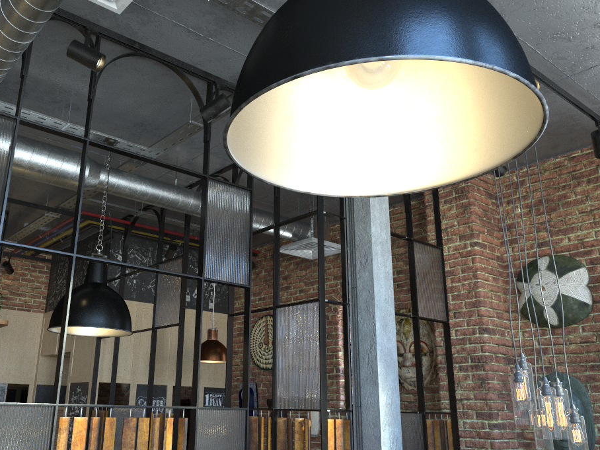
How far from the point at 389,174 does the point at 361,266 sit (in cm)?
262

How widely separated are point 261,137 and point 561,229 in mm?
3929

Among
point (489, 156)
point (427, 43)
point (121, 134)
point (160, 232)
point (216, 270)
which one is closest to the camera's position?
point (427, 43)

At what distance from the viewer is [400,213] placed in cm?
566

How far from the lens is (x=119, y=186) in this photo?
4.22 metres

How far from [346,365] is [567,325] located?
1683mm

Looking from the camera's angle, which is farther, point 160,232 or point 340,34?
point 160,232

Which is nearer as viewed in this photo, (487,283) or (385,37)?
(385,37)

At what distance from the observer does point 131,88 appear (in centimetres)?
357

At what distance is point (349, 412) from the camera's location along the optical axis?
3658mm

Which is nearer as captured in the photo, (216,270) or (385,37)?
(385,37)

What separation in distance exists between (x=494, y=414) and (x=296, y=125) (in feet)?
11.9

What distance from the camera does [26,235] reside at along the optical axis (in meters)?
6.17

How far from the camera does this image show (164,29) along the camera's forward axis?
3014 millimetres

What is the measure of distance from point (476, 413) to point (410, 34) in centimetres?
404

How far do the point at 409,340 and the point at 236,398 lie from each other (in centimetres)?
258

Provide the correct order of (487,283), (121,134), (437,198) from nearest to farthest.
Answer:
(121,134), (487,283), (437,198)

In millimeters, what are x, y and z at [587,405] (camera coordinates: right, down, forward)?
(1909, 1201, 4101)

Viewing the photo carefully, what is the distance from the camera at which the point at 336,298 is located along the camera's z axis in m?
6.02

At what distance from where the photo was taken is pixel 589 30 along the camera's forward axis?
3158mm

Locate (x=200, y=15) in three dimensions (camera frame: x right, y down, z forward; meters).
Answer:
(-0.51, -1.07, 2.92)

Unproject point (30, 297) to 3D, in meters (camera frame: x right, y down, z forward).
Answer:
(-3.43, 0.92, 7.15)

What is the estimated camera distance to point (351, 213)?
13.1 ft
